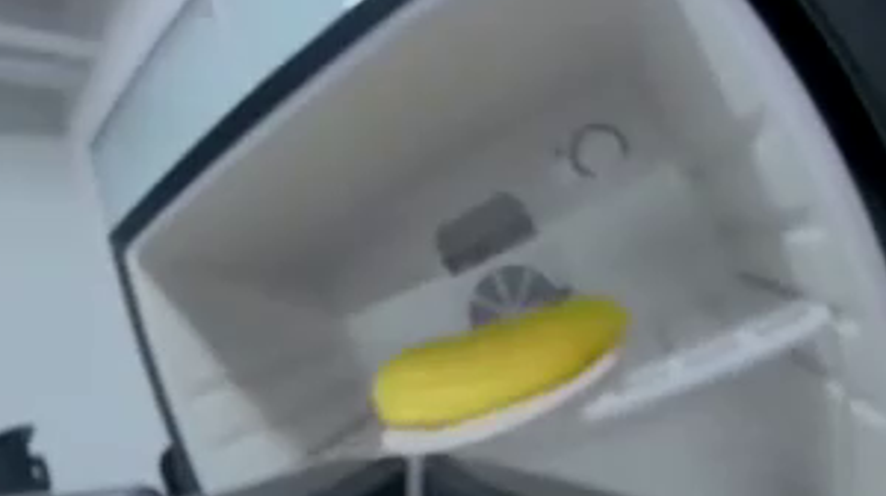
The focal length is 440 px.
- Can you see the corn? Write 1 for yes and 0 for no.
- 1
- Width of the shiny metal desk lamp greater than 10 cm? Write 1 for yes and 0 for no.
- I'd need a view that shows the shiny metal desk lamp, and this one doesn't.
